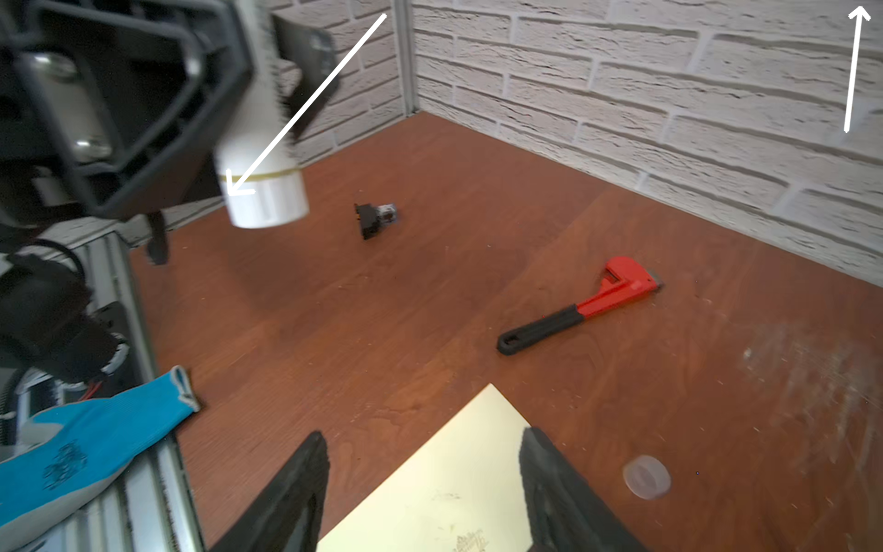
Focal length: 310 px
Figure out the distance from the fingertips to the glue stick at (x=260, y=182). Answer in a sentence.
I estimate 3.6 in.

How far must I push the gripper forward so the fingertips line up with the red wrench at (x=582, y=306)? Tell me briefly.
10.1 in along the approach axis.

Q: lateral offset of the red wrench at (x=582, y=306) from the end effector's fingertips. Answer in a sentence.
It's 7.9 in to the right.

